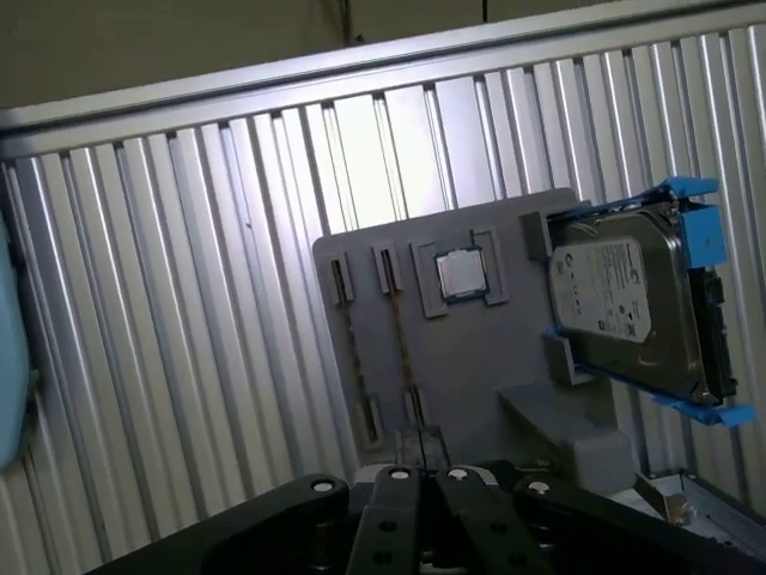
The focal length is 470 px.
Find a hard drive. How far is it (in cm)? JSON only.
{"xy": [637, 294], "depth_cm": 25.2}
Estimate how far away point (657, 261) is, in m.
0.23
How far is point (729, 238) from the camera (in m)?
0.38
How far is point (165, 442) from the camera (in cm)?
36.3
